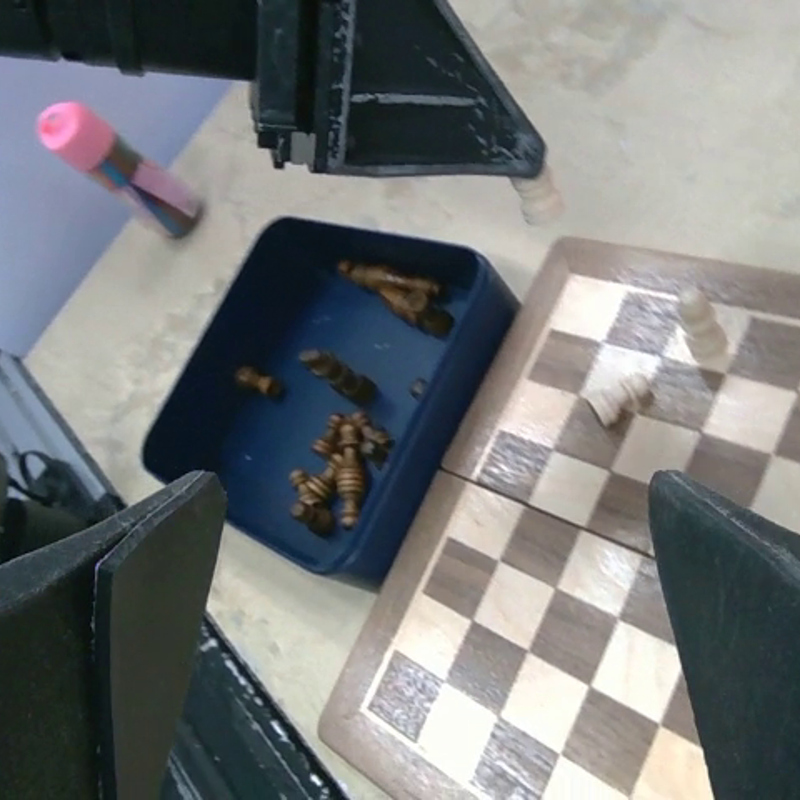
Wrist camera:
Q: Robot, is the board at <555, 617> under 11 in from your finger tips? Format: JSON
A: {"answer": true}
